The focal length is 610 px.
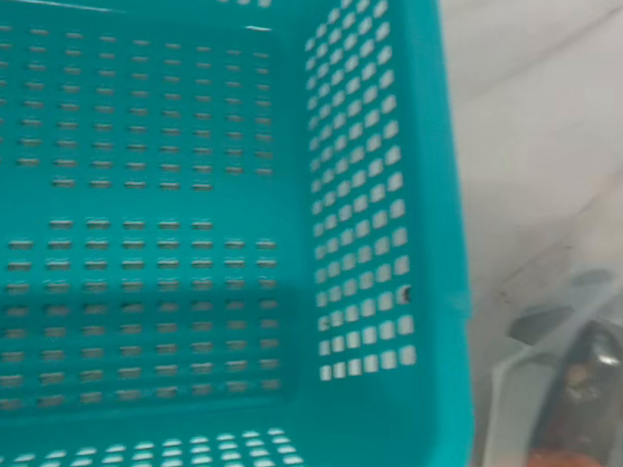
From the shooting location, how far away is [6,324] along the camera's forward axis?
11.01 inches

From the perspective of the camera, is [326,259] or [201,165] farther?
[201,165]

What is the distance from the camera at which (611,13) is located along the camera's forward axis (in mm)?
403

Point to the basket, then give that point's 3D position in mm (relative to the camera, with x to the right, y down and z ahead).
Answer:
[427,154], at (44, -28, 222)

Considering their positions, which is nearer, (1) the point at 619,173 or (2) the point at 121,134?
(2) the point at 121,134

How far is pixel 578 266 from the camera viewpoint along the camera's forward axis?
0.347m

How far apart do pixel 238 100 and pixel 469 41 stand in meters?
0.152

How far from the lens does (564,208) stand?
13.96 inches

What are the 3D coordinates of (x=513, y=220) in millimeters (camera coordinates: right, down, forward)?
(120, -8, 345)

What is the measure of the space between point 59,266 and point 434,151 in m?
0.176

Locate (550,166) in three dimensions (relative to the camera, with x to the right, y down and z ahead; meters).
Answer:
(0.150, -0.040, 0.361)

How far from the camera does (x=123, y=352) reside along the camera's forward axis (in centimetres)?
28.6

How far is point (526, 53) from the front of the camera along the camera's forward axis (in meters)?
0.378

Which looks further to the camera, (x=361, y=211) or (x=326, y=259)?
(x=326, y=259)

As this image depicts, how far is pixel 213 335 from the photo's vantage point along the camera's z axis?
0.293m

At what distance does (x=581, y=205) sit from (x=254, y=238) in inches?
7.97

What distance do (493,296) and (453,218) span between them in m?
0.129

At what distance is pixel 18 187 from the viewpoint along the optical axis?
0.965 ft
